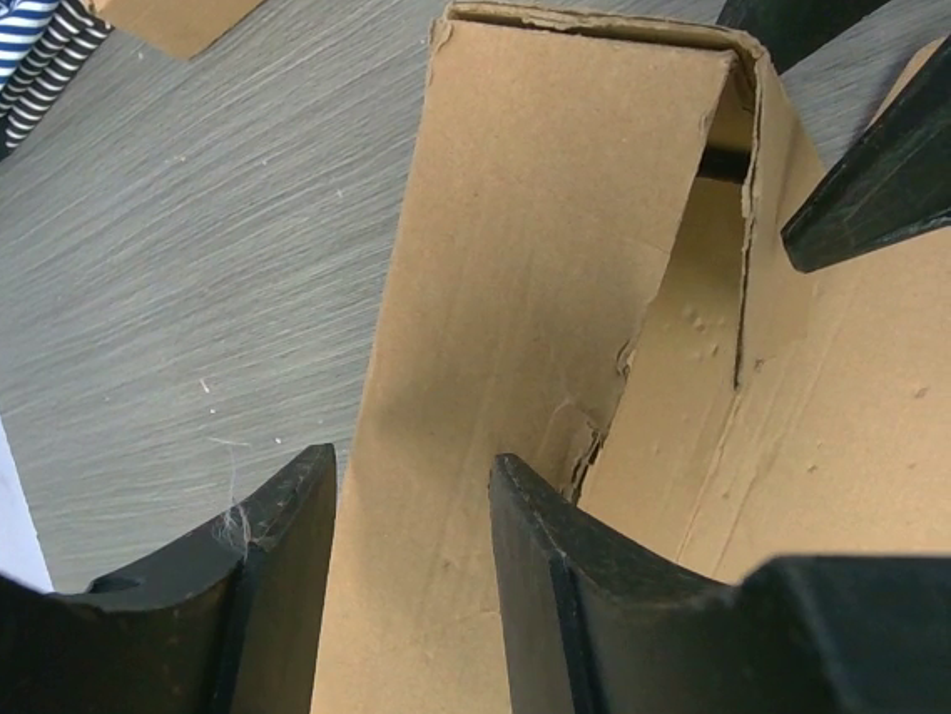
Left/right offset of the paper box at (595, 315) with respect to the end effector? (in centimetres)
4 cm to the right
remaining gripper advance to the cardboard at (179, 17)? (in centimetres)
about 30 cm
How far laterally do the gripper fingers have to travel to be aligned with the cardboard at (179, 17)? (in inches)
5 in to the left
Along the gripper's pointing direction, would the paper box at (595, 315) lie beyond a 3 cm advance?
no
